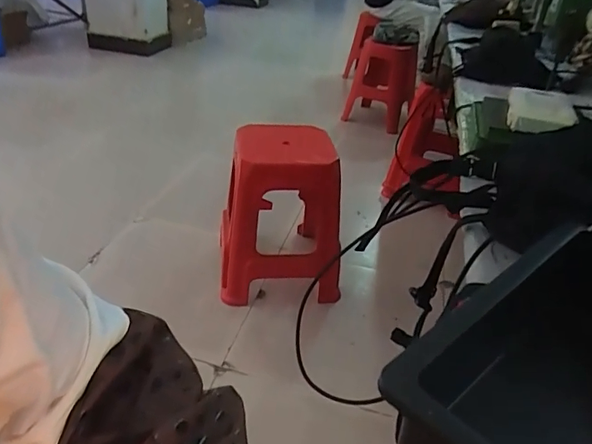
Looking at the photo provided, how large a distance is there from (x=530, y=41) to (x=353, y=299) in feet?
3.513

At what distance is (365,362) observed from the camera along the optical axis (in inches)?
54.16

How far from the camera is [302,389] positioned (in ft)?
4.259

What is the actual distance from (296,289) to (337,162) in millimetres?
398

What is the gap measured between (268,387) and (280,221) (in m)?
0.641

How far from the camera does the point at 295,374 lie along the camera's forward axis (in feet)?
4.311

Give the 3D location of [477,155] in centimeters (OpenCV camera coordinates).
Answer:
(29.9, -10.9, 79.5)

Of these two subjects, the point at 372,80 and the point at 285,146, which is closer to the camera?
the point at 285,146

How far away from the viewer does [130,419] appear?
315 mm

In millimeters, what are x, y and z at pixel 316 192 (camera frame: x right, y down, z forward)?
(66, -96, 1548)

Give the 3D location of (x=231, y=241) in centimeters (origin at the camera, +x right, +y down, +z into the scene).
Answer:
(-20.2, 6.1, 148.6)

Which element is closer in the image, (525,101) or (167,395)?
(167,395)

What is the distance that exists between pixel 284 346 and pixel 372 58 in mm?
1839

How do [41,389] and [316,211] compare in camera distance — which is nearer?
[41,389]

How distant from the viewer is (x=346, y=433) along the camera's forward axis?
1249mm

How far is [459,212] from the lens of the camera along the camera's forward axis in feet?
2.127

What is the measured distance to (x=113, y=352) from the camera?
329 mm

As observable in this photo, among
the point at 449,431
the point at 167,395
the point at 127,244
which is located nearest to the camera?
the point at 449,431

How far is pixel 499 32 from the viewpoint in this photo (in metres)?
1.603

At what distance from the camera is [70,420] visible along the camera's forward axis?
1.009 feet

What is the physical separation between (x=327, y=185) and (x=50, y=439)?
1.224 m

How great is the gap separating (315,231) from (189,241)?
492 mm

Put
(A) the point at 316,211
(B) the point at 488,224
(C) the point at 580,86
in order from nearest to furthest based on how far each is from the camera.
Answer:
1. (B) the point at 488,224
2. (C) the point at 580,86
3. (A) the point at 316,211
